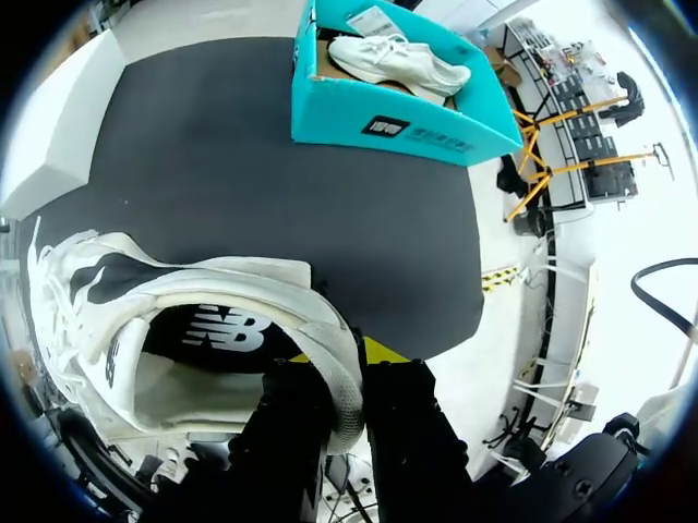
the spot at pixel <527, 269> depth (from camera)	1.820 meters
estimated depth of the spot at pixel <348, 398>	0.076 meters
distance camera to the spot at pixel <181, 150>	0.260 meters
the spot at pixel <506, 232> range from camera	1.687 meters
the spot at pixel <302, 248> or the spot at pixel <412, 272> in front	the spot at pixel <302, 248>
